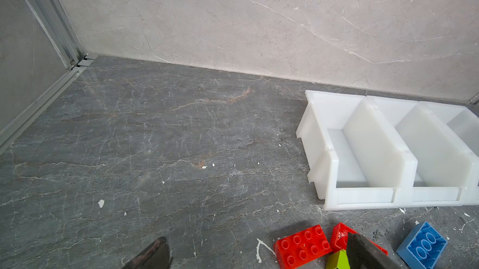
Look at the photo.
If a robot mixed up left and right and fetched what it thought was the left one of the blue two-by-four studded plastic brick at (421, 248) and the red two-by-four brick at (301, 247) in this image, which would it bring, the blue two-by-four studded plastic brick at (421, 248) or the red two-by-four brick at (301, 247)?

the blue two-by-four studded plastic brick

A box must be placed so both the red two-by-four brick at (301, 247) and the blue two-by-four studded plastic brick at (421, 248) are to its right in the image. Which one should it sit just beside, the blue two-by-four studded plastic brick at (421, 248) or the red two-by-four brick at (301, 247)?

the red two-by-four brick

